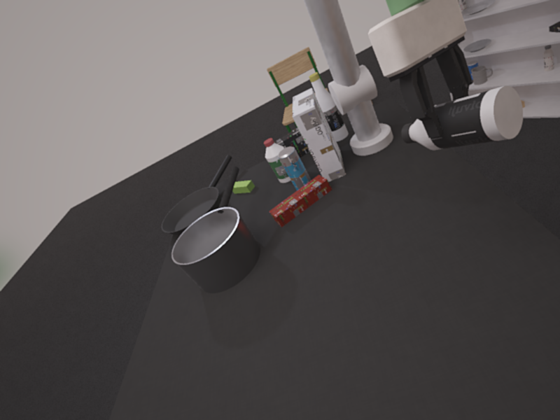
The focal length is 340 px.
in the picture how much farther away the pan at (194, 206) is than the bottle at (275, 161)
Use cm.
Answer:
about 24.1 cm
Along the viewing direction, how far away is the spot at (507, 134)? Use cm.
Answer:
about 39.8 cm
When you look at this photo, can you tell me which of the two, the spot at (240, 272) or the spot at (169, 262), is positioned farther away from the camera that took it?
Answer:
the spot at (169, 262)
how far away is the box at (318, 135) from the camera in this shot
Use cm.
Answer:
about 91.2 cm
